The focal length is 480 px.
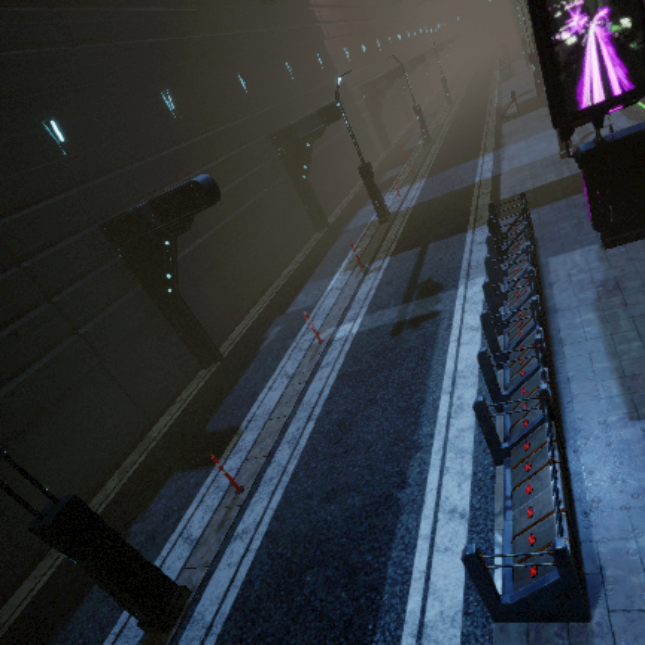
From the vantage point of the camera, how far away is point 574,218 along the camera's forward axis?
41.9 feet

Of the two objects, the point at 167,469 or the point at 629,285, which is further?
the point at 167,469

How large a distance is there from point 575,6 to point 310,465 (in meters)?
9.74

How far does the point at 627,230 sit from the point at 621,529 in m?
7.79

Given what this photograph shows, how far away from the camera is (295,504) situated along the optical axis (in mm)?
8029

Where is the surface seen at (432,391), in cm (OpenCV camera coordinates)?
(218, 136, 898)

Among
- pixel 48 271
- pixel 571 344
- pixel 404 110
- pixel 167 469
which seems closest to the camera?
pixel 571 344

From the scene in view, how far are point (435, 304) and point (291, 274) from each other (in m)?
9.76

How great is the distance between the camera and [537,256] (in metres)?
11.4

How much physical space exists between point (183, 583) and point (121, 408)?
6.64 m

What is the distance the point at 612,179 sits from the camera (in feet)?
32.2

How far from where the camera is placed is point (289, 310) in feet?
55.7

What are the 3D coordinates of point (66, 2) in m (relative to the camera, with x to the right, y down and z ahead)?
(-7.04, -8.88, 15.76)

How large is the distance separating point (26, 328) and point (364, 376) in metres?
7.63

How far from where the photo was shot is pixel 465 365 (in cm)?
919

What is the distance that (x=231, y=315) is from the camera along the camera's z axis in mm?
18244

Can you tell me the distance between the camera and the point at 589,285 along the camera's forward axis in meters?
9.58

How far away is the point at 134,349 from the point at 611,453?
1237cm

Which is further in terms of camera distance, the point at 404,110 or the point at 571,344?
the point at 404,110

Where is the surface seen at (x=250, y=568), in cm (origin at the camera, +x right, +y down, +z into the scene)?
(-109, 386, 723)

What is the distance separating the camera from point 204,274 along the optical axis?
17641mm

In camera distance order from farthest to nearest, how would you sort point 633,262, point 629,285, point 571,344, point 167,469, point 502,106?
point 502,106
point 167,469
point 633,262
point 629,285
point 571,344

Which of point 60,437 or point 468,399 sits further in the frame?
point 60,437
